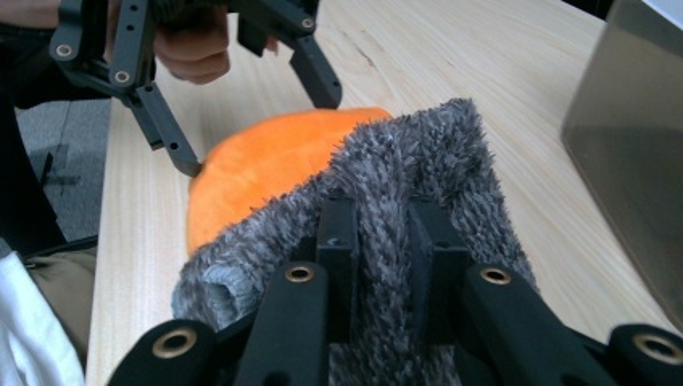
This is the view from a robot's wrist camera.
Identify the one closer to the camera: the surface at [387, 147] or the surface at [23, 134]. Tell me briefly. The nearer one is the surface at [387, 147].
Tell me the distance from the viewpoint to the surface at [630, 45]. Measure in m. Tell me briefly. Close to 0.216 meters.
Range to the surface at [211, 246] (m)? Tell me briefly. The camera is 0.085 meters from the surface at [211, 246].
